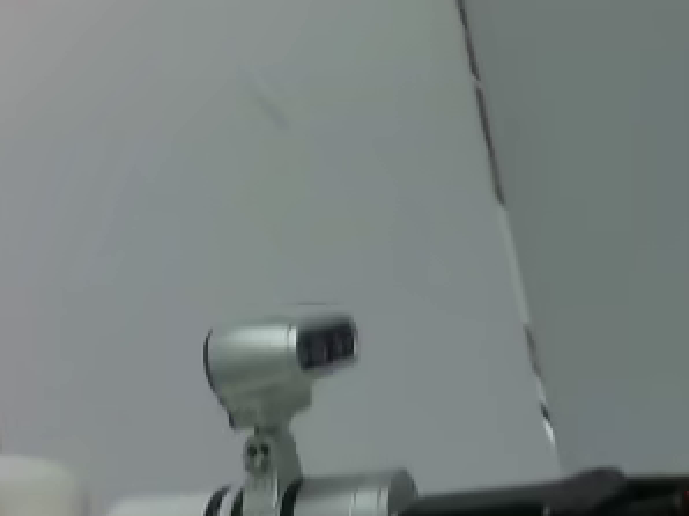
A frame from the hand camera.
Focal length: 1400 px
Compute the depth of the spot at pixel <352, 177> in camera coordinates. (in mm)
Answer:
1030
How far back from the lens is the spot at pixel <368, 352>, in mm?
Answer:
1032
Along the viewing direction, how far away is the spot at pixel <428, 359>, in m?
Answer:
1.051
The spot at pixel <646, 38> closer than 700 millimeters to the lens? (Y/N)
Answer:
N.
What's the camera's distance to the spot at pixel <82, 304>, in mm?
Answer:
955
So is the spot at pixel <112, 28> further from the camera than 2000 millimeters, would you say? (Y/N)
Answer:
N.
